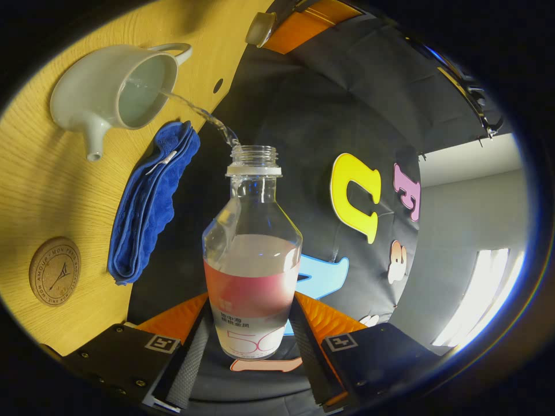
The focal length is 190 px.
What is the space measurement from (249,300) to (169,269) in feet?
1.345

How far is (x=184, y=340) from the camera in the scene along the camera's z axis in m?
0.059

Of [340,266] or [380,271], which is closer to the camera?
[340,266]

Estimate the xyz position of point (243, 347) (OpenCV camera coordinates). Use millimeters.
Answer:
(-19, 113, 95)

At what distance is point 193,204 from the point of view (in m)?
0.437

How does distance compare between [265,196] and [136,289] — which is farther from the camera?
[136,289]

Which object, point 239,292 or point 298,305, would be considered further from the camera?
point 298,305

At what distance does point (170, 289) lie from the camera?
37.1 centimetres

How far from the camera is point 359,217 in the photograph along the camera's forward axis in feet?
2.190

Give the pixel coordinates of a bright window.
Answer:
(487, 288)

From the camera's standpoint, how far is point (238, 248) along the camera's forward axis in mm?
81

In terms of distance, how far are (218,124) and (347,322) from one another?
0.596 m

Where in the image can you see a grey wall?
(462, 231)

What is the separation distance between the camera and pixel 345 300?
0.617 meters

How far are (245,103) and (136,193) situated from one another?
18.88 inches

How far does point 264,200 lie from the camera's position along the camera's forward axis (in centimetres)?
9.4

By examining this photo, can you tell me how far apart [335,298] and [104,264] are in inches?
27.50

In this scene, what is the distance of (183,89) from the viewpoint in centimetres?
23.3

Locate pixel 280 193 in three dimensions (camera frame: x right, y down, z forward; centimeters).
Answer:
(0.8, -4.8, 55.0)
